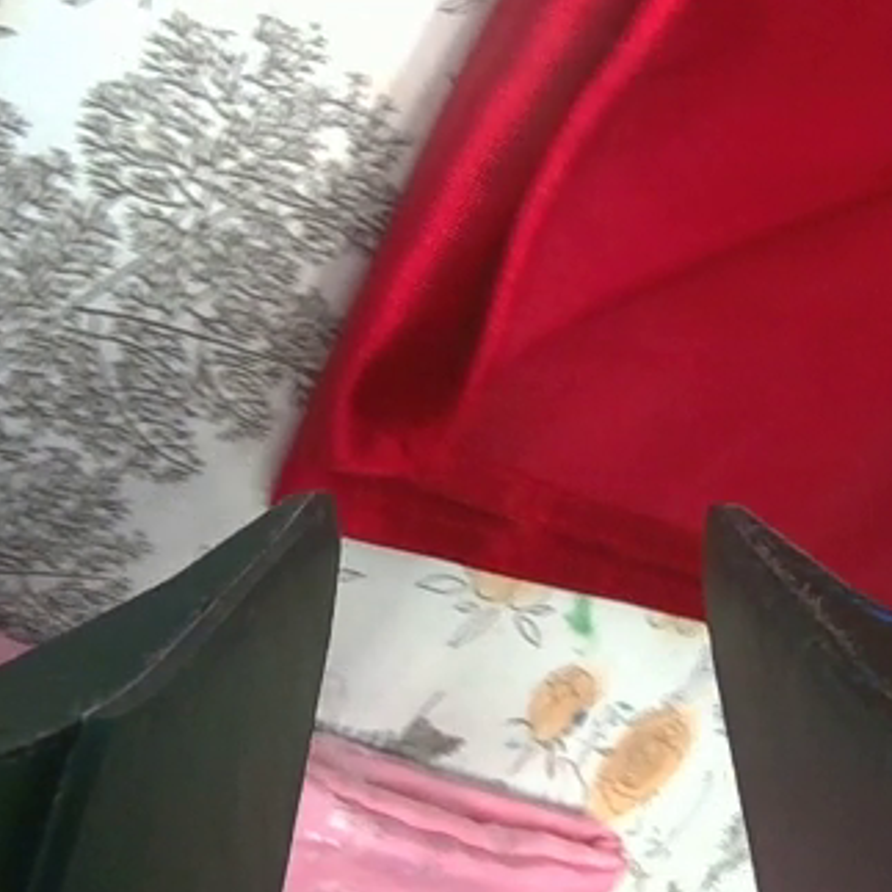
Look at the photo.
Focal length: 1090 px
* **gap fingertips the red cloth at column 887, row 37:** 129 mm
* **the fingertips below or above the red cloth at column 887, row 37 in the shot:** below
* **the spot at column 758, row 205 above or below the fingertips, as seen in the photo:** above
